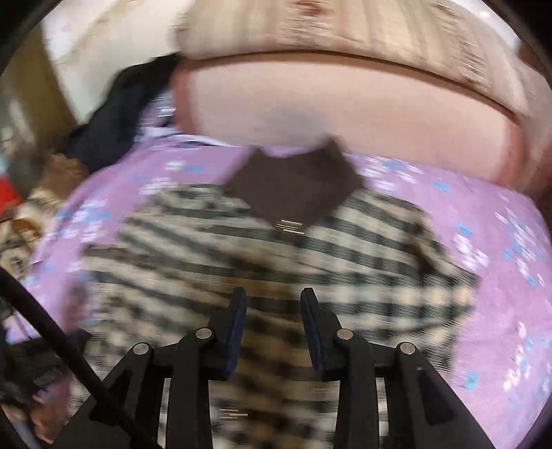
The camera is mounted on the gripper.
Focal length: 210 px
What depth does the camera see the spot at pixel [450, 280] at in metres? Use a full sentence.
The estimated depth of the spot at pixel [450, 280] from the camera is 0.144 m.

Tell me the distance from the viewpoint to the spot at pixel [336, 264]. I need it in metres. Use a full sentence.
Seen from the camera, the spot at pixel [336, 264] lies at a depth of 0.192 m.

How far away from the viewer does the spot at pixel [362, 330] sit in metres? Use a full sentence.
The spot at pixel [362, 330] sits 0.153 m from the camera.

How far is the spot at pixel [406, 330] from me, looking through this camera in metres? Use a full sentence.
The spot at pixel [406, 330] is at a depth of 0.140 m.

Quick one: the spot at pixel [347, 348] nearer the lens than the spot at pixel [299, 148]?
Yes

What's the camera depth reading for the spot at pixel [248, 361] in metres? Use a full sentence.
The spot at pixel [248, 361] sits 0.151 m from the camera.

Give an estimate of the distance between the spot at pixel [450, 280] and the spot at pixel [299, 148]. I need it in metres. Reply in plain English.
Straight-line distance, the spot at pixel [450, 280] to the spot at pixel [299, 148]: 0.299 m.

